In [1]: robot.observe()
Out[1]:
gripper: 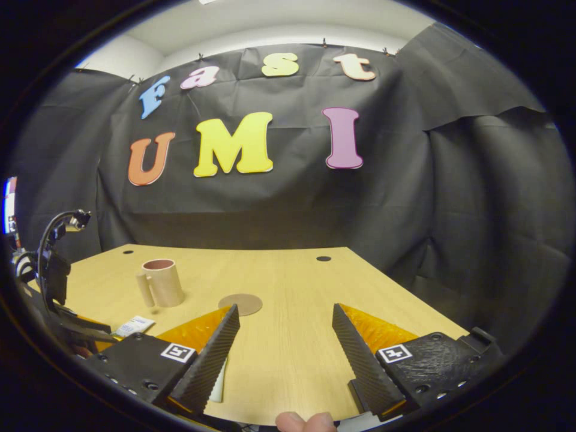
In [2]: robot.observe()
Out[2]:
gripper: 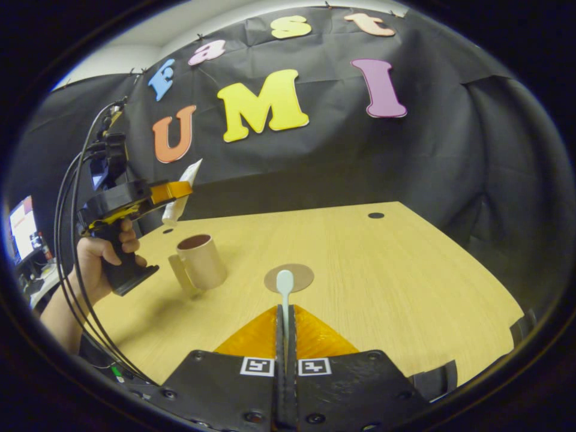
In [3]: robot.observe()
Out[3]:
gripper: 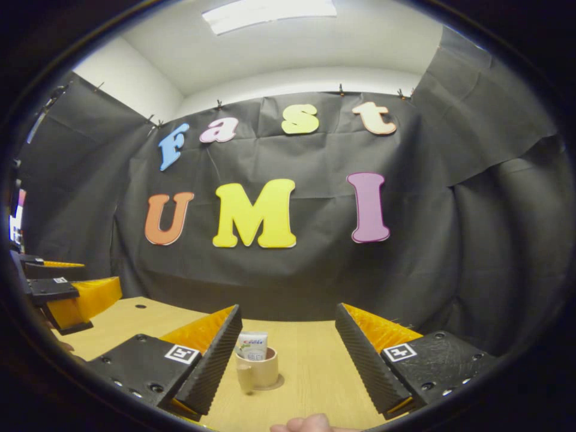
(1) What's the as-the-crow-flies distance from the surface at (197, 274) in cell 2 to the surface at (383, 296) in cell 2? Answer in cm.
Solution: Estimated: 29.8 centimetres.
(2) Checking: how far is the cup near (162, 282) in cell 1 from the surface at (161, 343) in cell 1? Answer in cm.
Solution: Looks like 28.9 centimetres.
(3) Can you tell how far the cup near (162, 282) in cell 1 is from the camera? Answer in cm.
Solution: Estimated at 28.5 centimetres.
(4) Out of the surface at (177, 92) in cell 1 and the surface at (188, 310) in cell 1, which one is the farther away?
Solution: The surface at (177, 92) in cell 1 is deeper.
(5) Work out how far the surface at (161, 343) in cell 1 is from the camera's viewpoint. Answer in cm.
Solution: Roughly 6.1 centimetres.
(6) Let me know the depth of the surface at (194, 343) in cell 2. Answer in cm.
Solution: It's roughly 17.6 centimetres from the lens.
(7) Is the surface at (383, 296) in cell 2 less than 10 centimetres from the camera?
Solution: No
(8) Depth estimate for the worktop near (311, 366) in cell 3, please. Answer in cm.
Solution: The camera is 32.7 centimetres from the worktop near (311, 366) in cell 3.
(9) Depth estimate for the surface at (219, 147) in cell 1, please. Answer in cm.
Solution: Looks like 77.8 centimetres.
